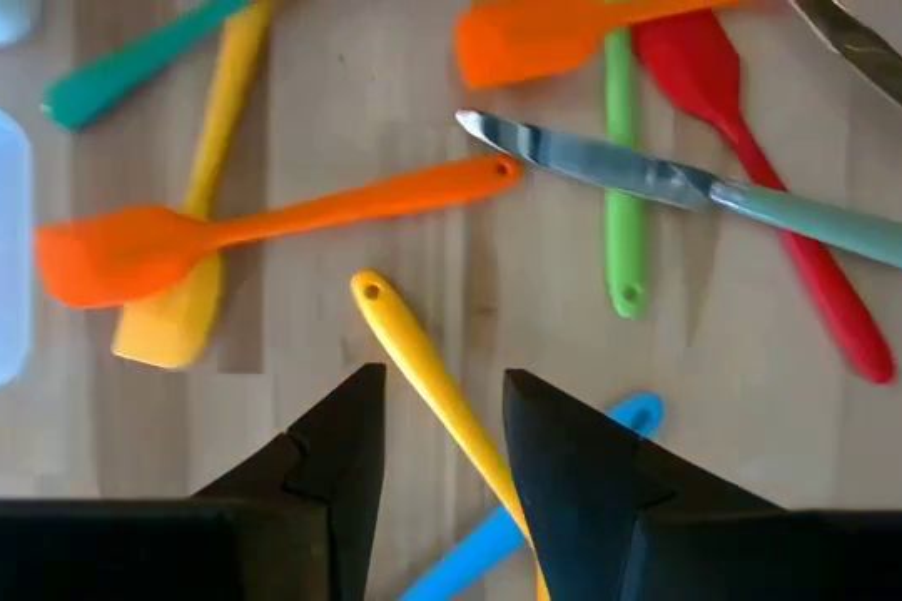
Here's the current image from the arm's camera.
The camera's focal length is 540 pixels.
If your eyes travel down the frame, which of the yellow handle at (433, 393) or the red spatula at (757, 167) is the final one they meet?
the yellow handle

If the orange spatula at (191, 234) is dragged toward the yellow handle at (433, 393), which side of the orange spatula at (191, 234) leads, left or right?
right

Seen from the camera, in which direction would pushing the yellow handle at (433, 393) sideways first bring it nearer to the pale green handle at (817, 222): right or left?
right

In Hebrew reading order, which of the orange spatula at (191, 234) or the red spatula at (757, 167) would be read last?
the orange spatula

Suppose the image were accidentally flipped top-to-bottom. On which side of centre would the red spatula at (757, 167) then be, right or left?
right

